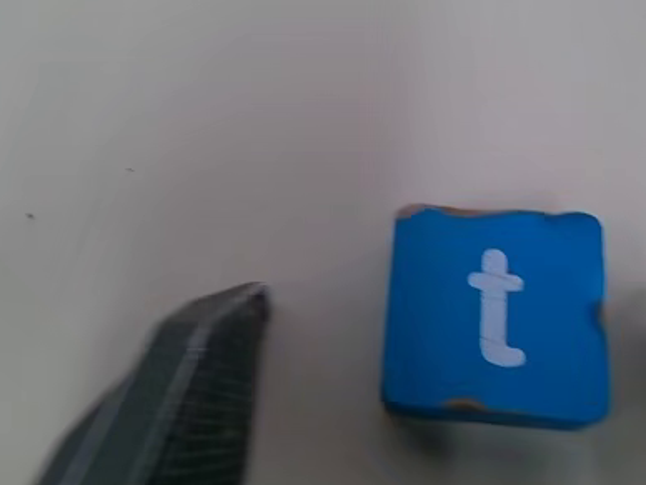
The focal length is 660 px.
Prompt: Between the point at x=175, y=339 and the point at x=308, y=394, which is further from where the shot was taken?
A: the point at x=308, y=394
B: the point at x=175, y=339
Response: A: the point at x=308, y=394

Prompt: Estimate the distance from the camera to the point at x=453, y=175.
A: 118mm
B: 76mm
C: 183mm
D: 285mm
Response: A: 118mm

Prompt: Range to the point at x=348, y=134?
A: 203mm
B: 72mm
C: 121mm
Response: C: 121mm

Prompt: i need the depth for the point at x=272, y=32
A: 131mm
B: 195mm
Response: A: 131mm

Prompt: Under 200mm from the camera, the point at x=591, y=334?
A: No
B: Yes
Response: B: Yes

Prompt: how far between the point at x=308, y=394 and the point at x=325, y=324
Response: 12mm

